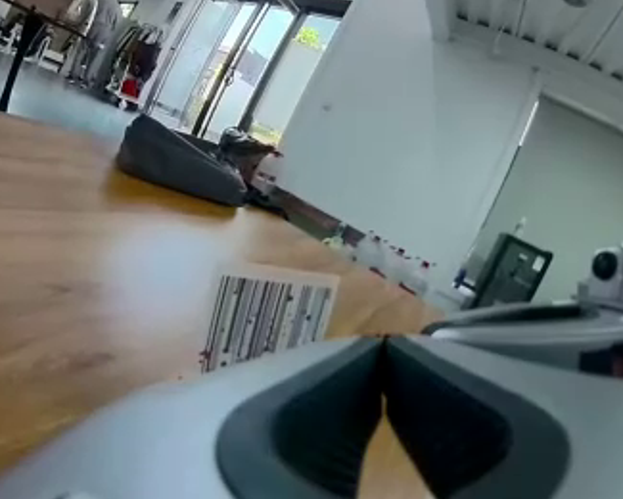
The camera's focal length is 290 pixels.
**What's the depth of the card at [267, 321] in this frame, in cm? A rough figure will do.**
Maybe 19 cm.

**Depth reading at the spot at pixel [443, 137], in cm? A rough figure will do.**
241 cm.

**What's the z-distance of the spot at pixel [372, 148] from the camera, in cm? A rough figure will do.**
It's roughly 273 cm from the lens.

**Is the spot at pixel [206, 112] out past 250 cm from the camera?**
Yes

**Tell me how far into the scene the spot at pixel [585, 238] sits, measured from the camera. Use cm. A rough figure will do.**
Estimated at 202 cm.

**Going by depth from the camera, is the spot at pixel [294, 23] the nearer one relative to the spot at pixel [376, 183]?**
No

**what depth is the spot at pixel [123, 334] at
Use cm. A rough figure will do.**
I'd estimate 25 cm.

